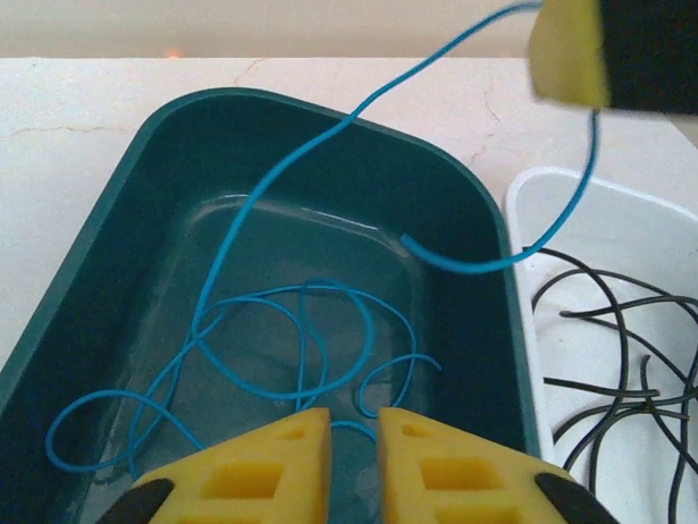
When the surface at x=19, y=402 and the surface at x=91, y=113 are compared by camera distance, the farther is the surface at x=91, y=113.
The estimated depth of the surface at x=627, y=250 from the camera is 28.5 cm.
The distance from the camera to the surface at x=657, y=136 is 44.9 cm.
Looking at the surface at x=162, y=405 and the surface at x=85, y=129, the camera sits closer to the surface at x=162, y=405.
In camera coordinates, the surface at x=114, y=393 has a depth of 15.8 cm.
